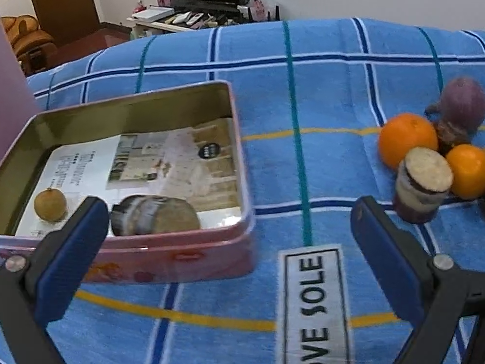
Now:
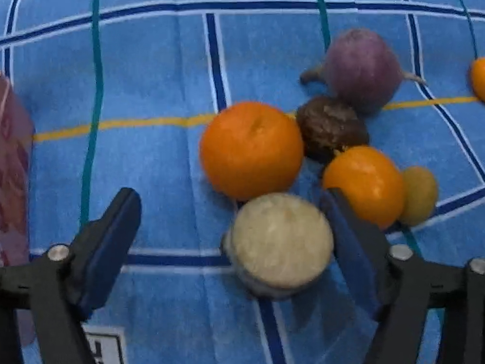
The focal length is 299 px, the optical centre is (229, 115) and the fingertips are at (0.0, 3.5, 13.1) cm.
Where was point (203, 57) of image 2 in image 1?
[365, 92]
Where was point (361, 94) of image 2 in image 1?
[463, 121]
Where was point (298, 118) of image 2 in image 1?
[434, 125]
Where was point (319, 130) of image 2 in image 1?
[444, 133]
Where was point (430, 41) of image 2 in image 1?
out of view
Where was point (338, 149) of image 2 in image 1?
[454, 144]
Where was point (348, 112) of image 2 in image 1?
[458, 127]
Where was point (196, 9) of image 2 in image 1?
[359, 60]
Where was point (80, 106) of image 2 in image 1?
[280, 119]
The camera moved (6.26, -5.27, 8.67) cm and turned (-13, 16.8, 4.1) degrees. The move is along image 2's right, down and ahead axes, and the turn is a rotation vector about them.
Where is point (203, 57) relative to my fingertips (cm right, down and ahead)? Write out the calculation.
Match in image 1: (365, 92)
Lens distortion: too large to triangulate
Estimated depth ≈ 19.0 cm
Right of the camera = (x − centre x) × depth / focal length = (203 − 229) × 19.0 / 299 = -1.7 cm
Down from the camera = (y − centre y) × depth / focal length = (57 − 115) × 19.0 / 299 = -3.7 cm
Offset = (right, down, depth) − fingertips = (-1.7, -3.7, 19.0) − (0.0, 3.5, 13.1) = (-1.7, -7.2, 5.9) cm
Between the fingers? no
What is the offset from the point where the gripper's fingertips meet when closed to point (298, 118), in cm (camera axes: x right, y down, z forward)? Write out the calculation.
Match in image 1: (434, 125)
Lens distortion: large, but it mostly cancels out here
Corrected for the turn = (434, 125) rotated by (13, -16.8, -4.1) degrees = (325, 49)
Disparity in y = 49 − 118 = -69 px
Pixels from centre = 49 − 115 = -66 px
Depth = (focal length × move down − pixels from centre × move ahead) / disparity = (299 × (-5.27) − (-66) × 8.67) / (-69) = (-1575.73 − (-572.22)) / (-69) = -1003.51 / (-69) = 14.5 cm
Right of the camera = (x − centre x) × depth / focal length = (298 − 229) × 14.5 / 299 = 3.3 cm
Down from the camera = (y − centre y) × depth / focal length = (118 − 115) × 14.5 / 299 = 0.1 cm
Offset = (right, down, depth) − fingertips = (3.3, 0.1, 14.5) − (0.0, 3.5, 13.1) = (3.3, -3.4, 1.4) cm
Between the fingers? no
